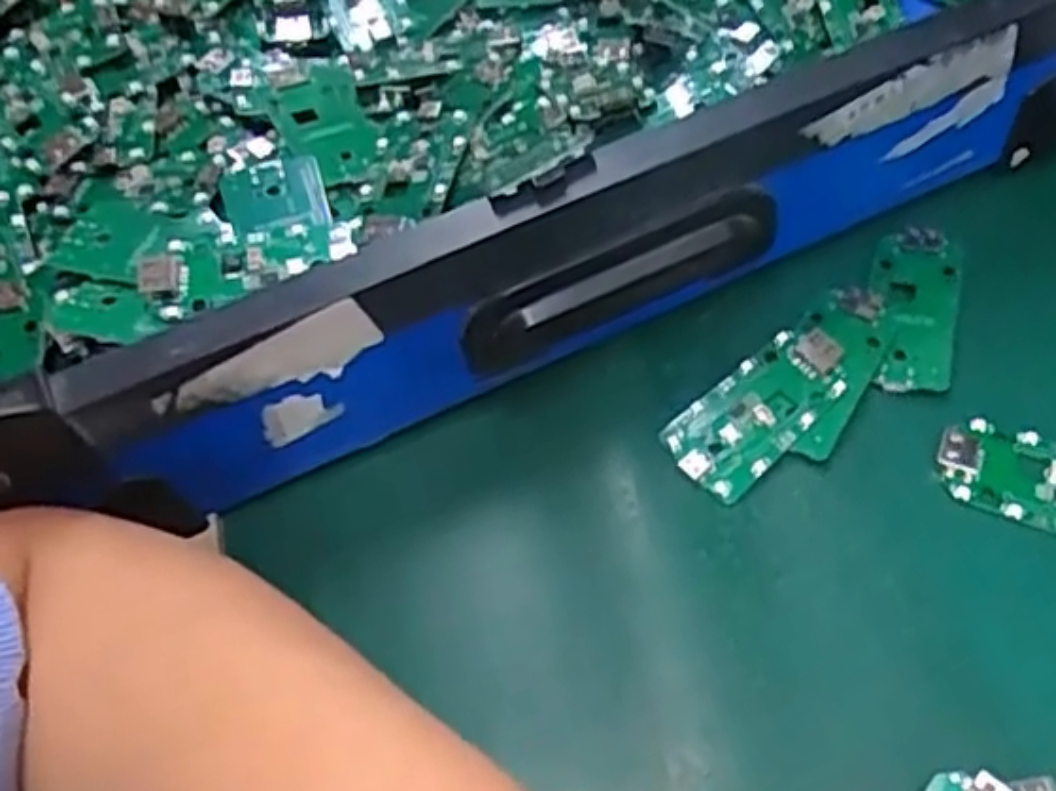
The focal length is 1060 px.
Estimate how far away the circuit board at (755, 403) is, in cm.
33.7
